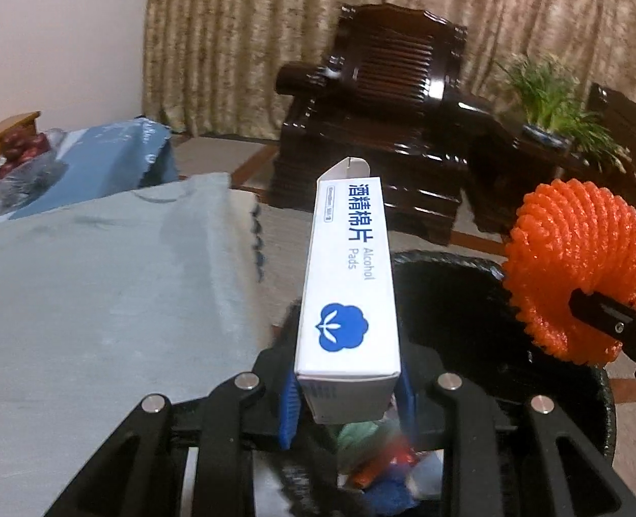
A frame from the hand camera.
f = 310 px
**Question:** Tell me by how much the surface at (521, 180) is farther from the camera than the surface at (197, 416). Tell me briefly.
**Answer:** By about 113.4 centimetres.

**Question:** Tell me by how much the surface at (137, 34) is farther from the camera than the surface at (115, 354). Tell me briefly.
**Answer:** By about 136.8 centimetres.

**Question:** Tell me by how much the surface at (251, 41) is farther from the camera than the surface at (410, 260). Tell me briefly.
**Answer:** By about 132.1 centimetres.

